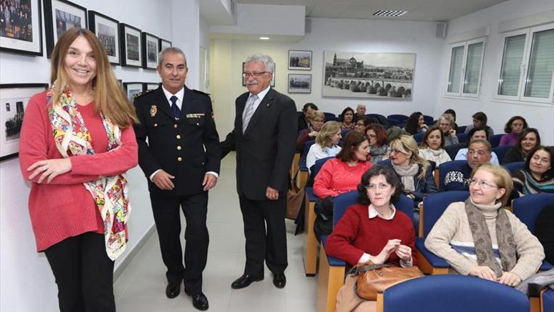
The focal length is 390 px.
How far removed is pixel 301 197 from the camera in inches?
147

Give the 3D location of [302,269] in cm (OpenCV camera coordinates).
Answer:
(21, 94, 322)

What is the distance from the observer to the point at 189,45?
4.56 metres

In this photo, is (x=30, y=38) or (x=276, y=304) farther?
(x=276, y=304)

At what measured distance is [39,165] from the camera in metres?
1.47

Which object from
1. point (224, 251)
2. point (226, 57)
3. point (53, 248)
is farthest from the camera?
point (226, 57)

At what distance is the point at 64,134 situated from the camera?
1566mm

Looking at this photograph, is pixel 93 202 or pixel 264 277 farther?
pixel 264 277

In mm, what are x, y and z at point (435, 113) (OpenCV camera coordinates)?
(3788, -1024, 9266)

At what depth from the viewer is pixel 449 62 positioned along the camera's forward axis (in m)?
8.74

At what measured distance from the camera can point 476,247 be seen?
2.14 metres

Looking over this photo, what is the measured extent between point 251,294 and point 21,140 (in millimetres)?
1874

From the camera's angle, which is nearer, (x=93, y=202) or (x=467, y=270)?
(x=93, y=202)

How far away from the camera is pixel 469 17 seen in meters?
7.81

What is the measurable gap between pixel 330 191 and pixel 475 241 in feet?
3.53

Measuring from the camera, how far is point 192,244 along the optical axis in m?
2.54

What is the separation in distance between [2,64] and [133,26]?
68.9 inches

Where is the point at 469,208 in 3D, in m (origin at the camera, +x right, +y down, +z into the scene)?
(1.10, 0.30, 2.21)

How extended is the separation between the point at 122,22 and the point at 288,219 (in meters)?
2.57

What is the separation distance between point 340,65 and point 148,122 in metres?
7.28

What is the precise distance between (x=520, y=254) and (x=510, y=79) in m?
5.41

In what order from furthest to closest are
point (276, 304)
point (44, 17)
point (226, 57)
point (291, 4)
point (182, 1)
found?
point (226, 57)
point (291, 4)
point (182, 1)
point (276, 304)
point (44, 17)

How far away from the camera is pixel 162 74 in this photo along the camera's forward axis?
2375mm
